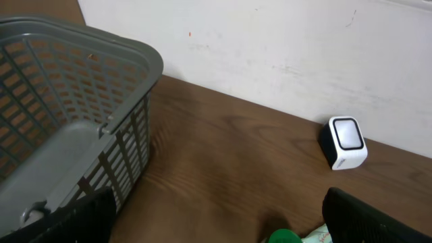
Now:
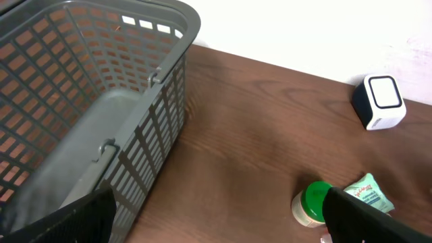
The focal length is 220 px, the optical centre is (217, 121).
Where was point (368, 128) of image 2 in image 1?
[334, 168]
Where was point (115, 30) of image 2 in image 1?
[78, 65]
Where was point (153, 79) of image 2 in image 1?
[102, 130]
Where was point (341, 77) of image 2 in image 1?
[309, 114]
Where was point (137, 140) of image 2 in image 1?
[82, 192]
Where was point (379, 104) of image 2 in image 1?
[342, 146]
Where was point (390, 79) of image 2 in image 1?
[352, 122]
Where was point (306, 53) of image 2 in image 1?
[275, 92]
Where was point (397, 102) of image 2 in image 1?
[359, 144]
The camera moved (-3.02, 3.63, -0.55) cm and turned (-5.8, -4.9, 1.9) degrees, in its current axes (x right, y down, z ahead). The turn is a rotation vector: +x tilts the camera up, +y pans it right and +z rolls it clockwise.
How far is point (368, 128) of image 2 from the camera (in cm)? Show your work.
In image 1: (334, 168)
Lens distortion: small
Corrected for the turn = (334, 168) rotated by (5.8, 4.9, -1.9) degrees = (358, 143)
Shift in y = 143 - 128 = 15 px
Pixels from centre = 143 - 121 = 22 px
Depth = (focal length * move down - pixels from centre * move ahead) / shift = (220 * 3.63 - 22 * (-0.55)) / 15 = (798.6 - (-12.1)) / 15 = 810.7 / 15 = 54.0 cm
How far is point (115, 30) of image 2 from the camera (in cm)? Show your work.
In image 1: (78, 65)
Lens distortion: small
Corrected for the turn = (78, 65) rotated by (5.8, 4.9, -1.9) degrees = (97, 48)
Shift in x = 97 - 115 = -18 px
Pixels from centre = 97 - 217 = -120 px
Depth = (focal length * move right - pixels from centre * move ahead) / shift = (220 * (-3.02) - (-120) * (-0.55)) / (-18) = (-664.4 - 66) / (-18) = -730.4 / (-18) = 40.6 cm
